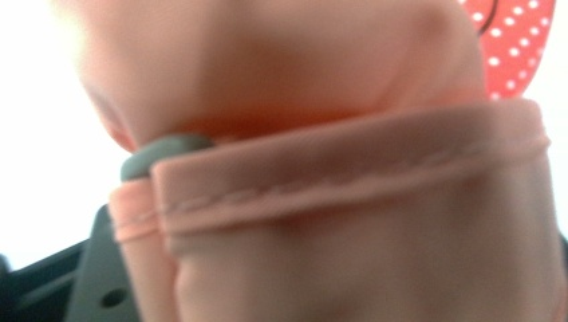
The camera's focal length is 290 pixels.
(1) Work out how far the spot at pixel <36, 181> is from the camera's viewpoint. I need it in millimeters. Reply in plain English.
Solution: From the viewpoint of this photo, the spot at pixel <36, 181> is 112mm away.
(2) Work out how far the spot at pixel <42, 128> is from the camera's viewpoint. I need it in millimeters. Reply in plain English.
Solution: From the viewpoint of this photo, the spot at pixel <42, 128> is 115mm away.
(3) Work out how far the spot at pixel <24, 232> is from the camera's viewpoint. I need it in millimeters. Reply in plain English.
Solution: From the viewpoint of this photo, the spot at pixel <24, 232> is 108mm away.
